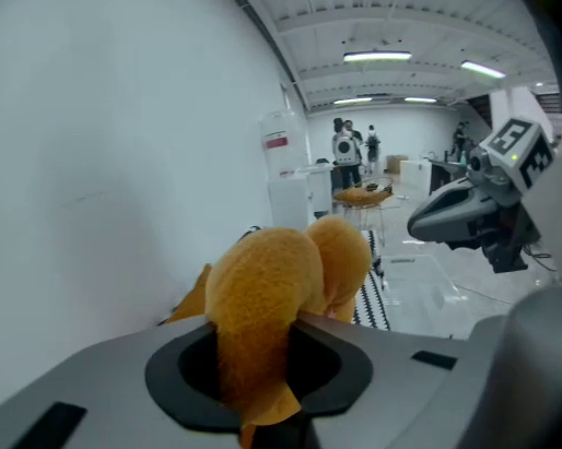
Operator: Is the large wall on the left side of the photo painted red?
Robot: No, it's white
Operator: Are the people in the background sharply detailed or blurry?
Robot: Blurry
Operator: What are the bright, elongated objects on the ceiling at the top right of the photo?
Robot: Ceiling lights
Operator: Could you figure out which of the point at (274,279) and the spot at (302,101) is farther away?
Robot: The spot at (302,101).
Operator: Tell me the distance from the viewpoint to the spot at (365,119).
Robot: 4.89 metres.
